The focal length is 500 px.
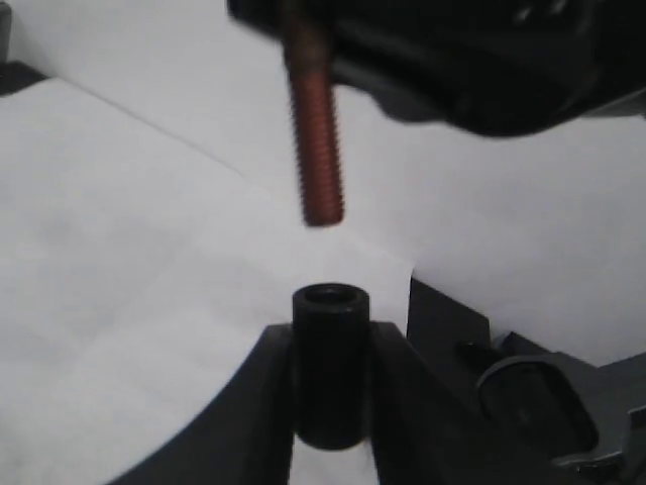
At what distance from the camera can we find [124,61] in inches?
26.40

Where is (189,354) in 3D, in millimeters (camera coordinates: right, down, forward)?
(-123, 122, 459)

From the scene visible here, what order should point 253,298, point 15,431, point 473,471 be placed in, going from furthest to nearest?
point 253,298
point 15,431
point 473,471

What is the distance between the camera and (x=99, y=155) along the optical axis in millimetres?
622

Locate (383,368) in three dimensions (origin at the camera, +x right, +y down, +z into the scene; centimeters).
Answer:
(1.1, 2.7, 9.3)

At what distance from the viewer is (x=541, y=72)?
0.109m

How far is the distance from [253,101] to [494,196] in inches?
12.72

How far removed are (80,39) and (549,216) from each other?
0.648 meters

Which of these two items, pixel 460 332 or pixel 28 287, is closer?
pixel 28 287

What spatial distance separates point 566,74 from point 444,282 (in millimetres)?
607

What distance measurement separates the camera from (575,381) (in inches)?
14.01

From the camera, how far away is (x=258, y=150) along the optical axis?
0.671 meters

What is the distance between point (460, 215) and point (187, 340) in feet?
1.198

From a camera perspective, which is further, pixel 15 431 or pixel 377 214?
pixel 377 214

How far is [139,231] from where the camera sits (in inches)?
21.63

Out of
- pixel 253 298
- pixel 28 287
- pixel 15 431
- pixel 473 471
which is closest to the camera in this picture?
pixel 473 471

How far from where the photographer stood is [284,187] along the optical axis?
688mm

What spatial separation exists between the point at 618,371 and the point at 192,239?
430mm

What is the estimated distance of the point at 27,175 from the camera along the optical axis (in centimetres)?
54.3

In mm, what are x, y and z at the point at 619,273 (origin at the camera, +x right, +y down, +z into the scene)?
(360, 64, 614)

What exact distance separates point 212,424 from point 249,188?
2.100ft

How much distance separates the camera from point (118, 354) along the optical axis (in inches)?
16.90

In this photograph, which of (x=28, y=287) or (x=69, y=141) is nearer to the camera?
(x=28, y=287)
